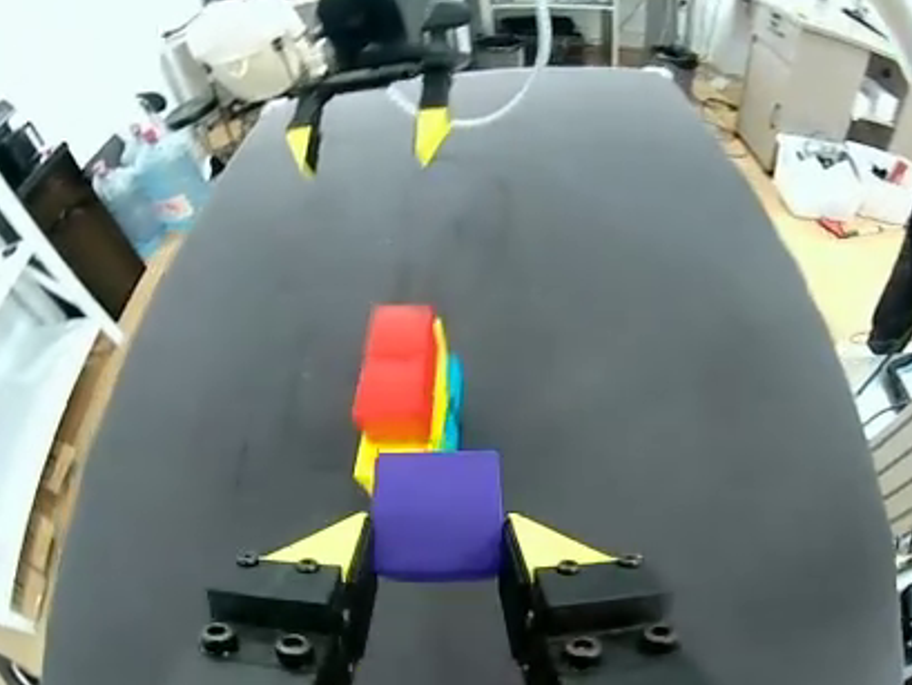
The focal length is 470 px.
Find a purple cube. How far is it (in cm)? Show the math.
Pixel: (438, 512)
Edge pixels: (371, 516), (505, 516)
Size in the image = 505 - 371 = 134 px
Actual size: about 3.3 cm
Distance from the camera = focal length * actual size / size in the image = 470 * 3.3 / 134 = 11.6 cm
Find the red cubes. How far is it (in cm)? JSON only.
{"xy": [400, 371], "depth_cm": 21.4}
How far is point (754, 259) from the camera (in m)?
0.370
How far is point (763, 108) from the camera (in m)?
1.474
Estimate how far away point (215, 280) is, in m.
0.462
